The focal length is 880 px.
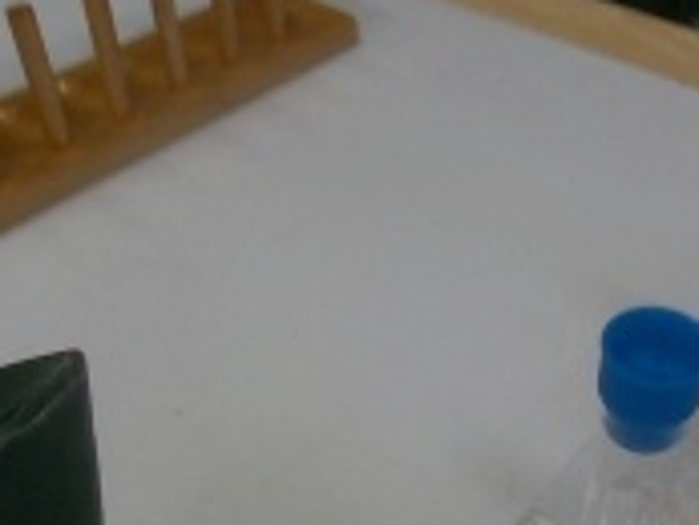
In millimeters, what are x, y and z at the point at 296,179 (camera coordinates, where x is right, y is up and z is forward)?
(-21, 33, 369)

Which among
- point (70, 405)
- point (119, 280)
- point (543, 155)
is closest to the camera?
point (70, 405)

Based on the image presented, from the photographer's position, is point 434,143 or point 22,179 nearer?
point 22,179

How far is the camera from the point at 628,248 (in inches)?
12.81

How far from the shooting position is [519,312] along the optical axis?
11.87 inches

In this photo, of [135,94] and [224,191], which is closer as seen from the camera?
[224,191]

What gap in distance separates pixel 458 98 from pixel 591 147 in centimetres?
6.9

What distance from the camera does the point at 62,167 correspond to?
14.10 inches

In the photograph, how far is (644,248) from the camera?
325 millimetres

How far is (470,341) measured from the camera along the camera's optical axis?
29.1 cm

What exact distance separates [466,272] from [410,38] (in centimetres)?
18.7

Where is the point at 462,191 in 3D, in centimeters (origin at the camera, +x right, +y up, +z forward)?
(4.7, 2.8, 35.8)

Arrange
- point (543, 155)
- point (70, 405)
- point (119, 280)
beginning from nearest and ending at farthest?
point (70, 405) → point (119, 280) → point (543, 155)

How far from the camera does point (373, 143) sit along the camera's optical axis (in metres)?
0.389

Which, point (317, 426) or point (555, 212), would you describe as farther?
point (555, 212)

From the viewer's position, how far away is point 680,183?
1.166ft

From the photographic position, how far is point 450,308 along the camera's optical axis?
30.4 cm

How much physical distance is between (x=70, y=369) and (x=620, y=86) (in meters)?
0.381

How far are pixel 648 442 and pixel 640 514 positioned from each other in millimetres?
36

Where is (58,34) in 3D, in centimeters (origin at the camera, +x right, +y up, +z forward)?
(-14.8, 11.6, 47.5)

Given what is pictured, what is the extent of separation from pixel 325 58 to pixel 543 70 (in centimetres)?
10.7

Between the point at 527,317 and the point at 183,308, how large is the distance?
0.391 feet

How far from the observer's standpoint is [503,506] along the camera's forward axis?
0.789 feet
